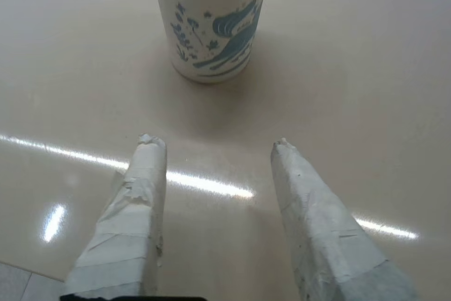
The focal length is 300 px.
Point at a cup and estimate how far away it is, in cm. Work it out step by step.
Position in the image: (211, 42)
Edges: (168, 41), (253, 41)
Span in pixels = 253 − 168 = 85 px
Physical span ≈ 5.0 cm
Depth = focal length × physical span ÷ span in pixels = 300 × 5.0 ÷ 85 = 17.6 cm
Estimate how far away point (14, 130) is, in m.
0.195
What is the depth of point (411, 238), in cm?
15.5
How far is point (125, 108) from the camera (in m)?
0.197
